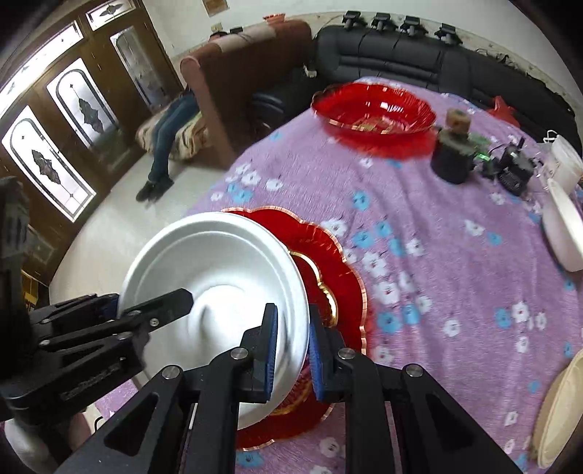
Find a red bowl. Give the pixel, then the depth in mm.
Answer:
[371,109], 334 mm

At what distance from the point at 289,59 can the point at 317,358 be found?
5.411 ft

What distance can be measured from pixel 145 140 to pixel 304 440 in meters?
2.573

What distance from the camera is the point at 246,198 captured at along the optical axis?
26.6cm

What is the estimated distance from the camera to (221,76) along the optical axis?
0.860 m

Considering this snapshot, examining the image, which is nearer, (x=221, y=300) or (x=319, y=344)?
(x=319, y=344)

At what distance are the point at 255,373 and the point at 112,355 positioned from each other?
5.8 cm

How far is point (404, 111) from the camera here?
0.297 meters

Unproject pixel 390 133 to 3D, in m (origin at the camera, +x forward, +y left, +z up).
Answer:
(0.241, -0.133, 0.154)

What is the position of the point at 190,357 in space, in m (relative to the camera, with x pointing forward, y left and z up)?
(0.145, 0.075, -0.080)

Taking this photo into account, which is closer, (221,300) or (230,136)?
(221,300)

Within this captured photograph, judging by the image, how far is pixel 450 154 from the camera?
20.3 cm

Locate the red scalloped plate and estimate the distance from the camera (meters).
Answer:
[328, 255], 0.171 meters

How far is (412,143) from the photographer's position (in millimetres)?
273

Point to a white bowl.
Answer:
(564, 233)

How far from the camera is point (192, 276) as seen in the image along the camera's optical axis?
0.511 feet

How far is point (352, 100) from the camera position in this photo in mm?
336

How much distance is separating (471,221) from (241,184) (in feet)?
0.969

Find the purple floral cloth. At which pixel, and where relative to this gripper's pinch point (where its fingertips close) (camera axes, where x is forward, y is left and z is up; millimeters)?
(437, 226), offset (76, -162, 64)

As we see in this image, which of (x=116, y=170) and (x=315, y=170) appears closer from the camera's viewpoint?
(x=315, y=170)

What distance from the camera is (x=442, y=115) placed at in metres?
0.306
